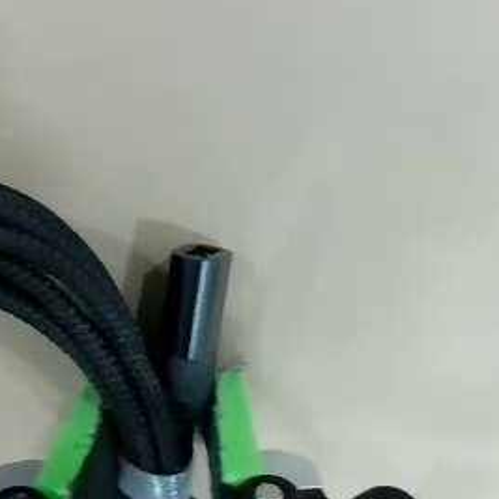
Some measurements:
Q1. How big is the black plug along its longest side?
Options: 3.4 cm | 1.9 cm
A1. 3.4 cm

Q2. the black plug how wide
A2. 1.2 cm

